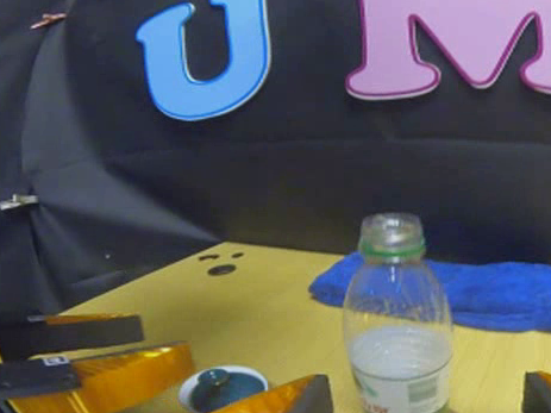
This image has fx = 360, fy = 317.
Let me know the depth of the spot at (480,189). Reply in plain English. From the look of it, the spot at (480,189) is 0.451 m from the camera.
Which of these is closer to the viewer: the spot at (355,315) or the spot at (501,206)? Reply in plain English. Depth-wise, of the spot at (355,315) and the spot at (501,206), the nearer is the spot at (355,315).
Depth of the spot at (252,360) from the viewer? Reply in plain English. Seen from the camera, the spot at (252,360) lies at a depth of 0.397 m.
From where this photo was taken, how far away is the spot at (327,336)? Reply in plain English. The camera sees the spot at (327,336) at a depth of 0.412 m.
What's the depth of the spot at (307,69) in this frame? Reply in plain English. Looking through the camera, the spot at (307,69) is about 0.530 m away.
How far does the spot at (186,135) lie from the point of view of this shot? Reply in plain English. From the viewpoint of this photo, the spot at (186,135) is 0.678 m away.
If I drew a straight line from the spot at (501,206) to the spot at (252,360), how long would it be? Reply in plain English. A straight line from the spot at (501,206) to the spot at (252,360) would be 0.416 m long.
